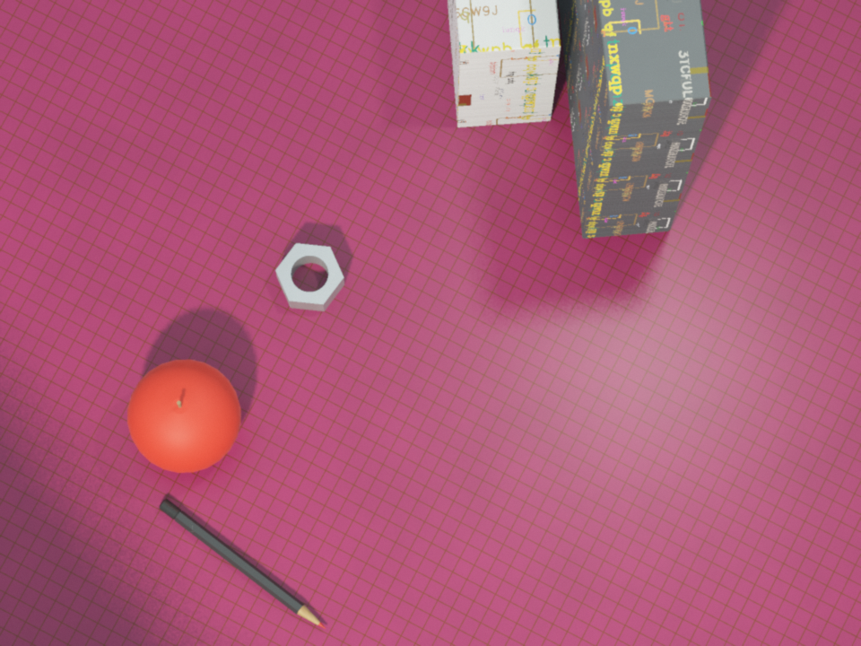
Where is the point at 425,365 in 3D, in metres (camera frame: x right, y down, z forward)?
(-0.003, 0.028, 1.956)

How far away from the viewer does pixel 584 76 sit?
184.3 cm

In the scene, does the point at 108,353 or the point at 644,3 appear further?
the point at 108,353

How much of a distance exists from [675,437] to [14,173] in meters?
0.47

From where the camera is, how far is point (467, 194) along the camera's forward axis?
78.01 inches

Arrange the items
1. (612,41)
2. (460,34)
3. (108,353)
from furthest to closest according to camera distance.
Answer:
(108,353)
(460,34)
(612,41)

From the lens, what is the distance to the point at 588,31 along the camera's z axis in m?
1.78

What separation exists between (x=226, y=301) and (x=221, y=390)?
0.09 meters

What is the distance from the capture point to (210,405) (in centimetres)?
188.6

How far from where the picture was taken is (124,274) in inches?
77.53

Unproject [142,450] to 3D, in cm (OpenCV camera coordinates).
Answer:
(-18.2, 8.1, 190.2)

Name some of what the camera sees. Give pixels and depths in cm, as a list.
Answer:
- pencil (238, 561): 192.0 cm

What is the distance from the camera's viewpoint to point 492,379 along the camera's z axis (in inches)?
76.93

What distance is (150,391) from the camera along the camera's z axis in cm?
189.0

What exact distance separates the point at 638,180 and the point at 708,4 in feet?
0.71

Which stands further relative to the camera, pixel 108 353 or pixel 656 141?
pixel 108 353

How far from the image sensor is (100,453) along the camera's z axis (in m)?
1.94

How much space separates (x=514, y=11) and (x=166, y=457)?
0.35m
